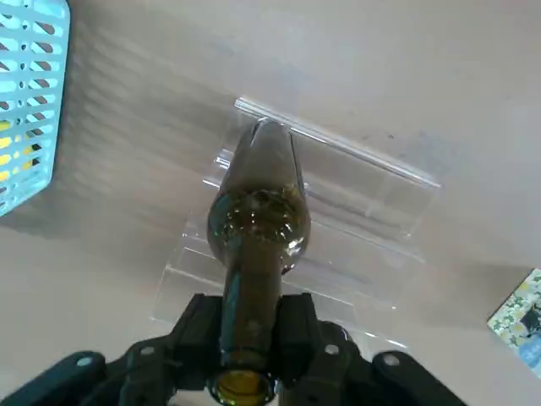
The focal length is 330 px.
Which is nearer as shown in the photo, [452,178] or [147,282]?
[452,178]

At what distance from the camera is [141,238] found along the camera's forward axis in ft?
1.61

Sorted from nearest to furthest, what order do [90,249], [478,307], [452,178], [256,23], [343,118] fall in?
[256,23]
[343,118]
[452,178]
[90,249]
[478,307]

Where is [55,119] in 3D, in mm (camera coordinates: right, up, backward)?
(-278, 111, -413)

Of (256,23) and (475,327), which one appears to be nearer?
(256,23)

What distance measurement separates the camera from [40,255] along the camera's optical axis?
19.81 inches

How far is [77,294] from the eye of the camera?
0.53 metres

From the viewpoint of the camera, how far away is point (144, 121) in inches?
16.76

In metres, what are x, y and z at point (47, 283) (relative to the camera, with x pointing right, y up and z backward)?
(-0.364, -0.125, -0.523)

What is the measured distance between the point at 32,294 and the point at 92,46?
0.41 metres

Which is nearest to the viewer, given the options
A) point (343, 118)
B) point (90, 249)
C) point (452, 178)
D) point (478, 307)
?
point (343, 118)

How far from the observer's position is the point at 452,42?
38.8cm

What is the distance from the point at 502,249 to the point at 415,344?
0.702 ft

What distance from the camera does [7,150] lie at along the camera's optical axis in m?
0.34

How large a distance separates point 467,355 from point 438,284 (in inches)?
6.73

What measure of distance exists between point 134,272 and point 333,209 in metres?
0.32

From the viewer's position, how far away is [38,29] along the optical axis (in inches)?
13.09

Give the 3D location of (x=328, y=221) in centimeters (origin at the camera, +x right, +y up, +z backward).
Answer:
(8.0, -2.1, -47.7)

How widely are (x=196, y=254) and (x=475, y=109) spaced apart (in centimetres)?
43.4

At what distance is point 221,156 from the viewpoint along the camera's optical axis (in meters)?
0.44

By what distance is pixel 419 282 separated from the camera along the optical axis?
51.7 cm

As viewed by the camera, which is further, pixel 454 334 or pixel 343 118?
pixel 454 334

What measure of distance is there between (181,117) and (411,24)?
301 mm
